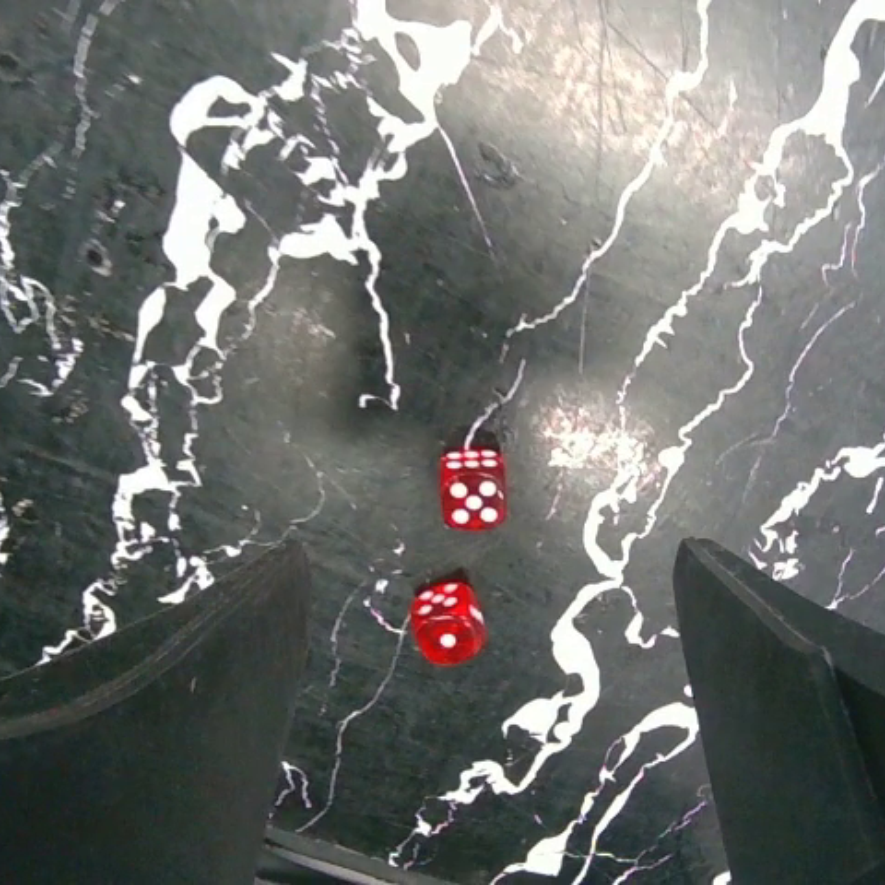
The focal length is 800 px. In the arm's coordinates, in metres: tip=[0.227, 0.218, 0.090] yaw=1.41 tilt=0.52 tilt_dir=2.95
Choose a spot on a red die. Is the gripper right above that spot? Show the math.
Red die: pixel (467, 465)
Spot straight below the gripper: (488, 422)
Offset right in the picture: about -0.006 m
Offset up in the picture: about -0.008 m
Picture right, in the arm's axes = (cos(yaw), sin(yaw)) = (cos(1.41), sin(1.41)) = (0.160, 0.987)
Picture up, in the arm's axes = (-sin(yaw), cos(yaw)) = (-0.987, 0.160)
Move = offset right * picture right + offset up * picture up = -0.006 * (0.160, 0.987) + (-0.008) * (-0.987, 0.160) = (0.007, -0.007) m
Target = tip + move = (0.227, 0.218) + (0.007, -0.007) = (0.234, 0.211) m
Distance to move = sqrt(0.007^2 + (-0.007)^2) = 0.010 m
Lined up (within 0.02 m)? 0.010 < 0.02, so yes
